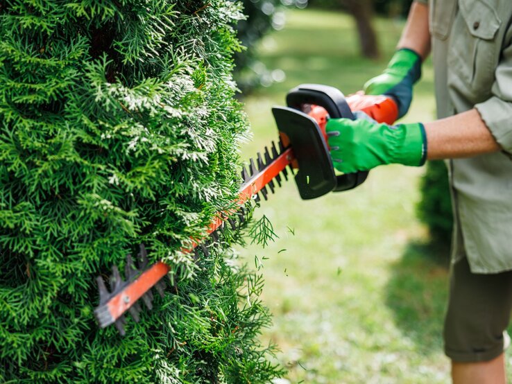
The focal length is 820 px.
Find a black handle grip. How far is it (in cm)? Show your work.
Position in the image: (334, 111)
Edge pixels: (311, 84), (357, 185)
Apparent size = sqrt((357 - 311)**2 + (185 - 84)**2) = 111 px
True size ~ 20.2 cm
Distance from the camera = focal length * true size / apparent size = 820 * 20.2 / 111 = 149.2 cm
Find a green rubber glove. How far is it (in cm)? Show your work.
Position in the image: (374, 143)
Edge pixels: (329, 141), (426, 145)
Apparent size = sqrt((426 - 329)**2 + (145 - 141)**2) = 97 px
True size ~ 17.8 cm
Distance from the camera = focal length * true size / apparent size = 820 * 17.8 / 97 = 150.5 cm
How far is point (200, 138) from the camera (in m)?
1.16
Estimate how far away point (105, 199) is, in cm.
108.5
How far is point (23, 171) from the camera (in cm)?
107.9
